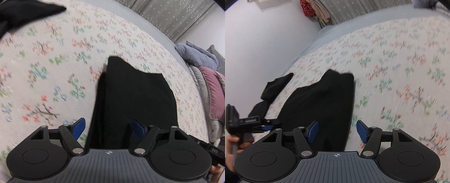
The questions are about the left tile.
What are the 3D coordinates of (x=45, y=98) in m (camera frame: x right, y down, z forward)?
(-0.100, 0.003, 0.144)

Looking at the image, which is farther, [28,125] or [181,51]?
[181,51]

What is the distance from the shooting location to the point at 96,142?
14.8 cm

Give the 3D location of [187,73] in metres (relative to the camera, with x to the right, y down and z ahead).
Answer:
(0.634, -0.187, 0.662)

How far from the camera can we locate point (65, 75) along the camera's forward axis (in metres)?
0.179

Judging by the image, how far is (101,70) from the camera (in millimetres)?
225

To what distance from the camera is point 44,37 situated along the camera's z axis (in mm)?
190

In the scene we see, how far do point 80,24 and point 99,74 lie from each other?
21.5 cm

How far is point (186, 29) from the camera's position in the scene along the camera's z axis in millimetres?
1488

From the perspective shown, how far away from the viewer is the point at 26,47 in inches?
6.14

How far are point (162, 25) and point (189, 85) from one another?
76.02 inches

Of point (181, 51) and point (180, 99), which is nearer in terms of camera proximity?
point (180, 99)

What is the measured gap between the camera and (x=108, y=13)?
43.8 cm

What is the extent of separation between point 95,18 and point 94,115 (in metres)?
0.393

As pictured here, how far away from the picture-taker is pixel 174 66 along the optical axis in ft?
1.641

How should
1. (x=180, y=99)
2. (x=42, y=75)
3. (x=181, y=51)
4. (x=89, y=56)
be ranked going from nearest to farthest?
(x=42, y=75), (x=89, y=56), (x=180, y=99), (x=181, y=51)

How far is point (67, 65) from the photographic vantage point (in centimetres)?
19.1

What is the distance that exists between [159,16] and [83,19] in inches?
85.81

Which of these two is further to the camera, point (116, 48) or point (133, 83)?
point (116, 48)

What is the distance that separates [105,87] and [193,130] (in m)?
0.418

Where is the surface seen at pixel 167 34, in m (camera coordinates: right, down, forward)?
(1.319, -1.407, 1.777)

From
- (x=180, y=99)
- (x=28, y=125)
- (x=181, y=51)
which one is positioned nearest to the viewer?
(x=28, y=125)

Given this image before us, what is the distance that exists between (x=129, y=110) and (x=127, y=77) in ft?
0.271
